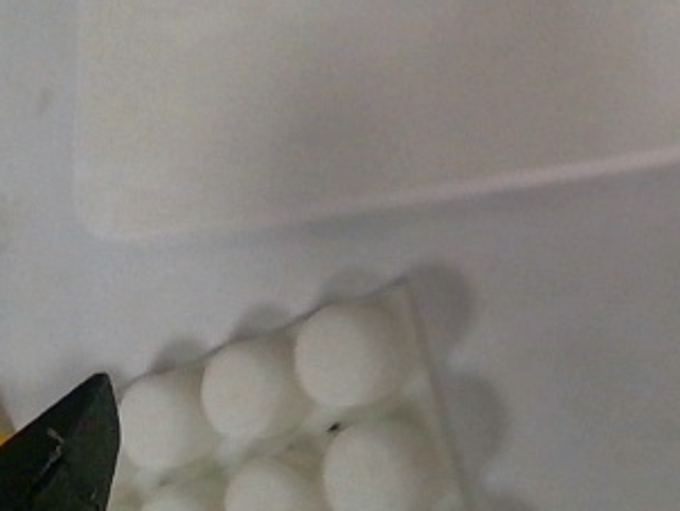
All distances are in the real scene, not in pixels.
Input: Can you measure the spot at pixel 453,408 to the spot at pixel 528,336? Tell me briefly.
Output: approx 28 mm
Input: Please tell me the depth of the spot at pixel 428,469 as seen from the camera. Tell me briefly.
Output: Depth: 225 mm.
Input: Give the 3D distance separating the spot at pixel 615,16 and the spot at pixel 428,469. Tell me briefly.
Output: Estimated: 120 mm.
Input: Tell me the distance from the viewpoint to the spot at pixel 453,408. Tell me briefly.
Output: Looks like 236 mm.
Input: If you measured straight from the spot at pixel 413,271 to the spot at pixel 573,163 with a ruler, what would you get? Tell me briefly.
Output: Around 57 mm.
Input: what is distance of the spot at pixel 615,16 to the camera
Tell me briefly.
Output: Estimated at 209 mm.
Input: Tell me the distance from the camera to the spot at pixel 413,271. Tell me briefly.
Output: Looks like 246 mm.
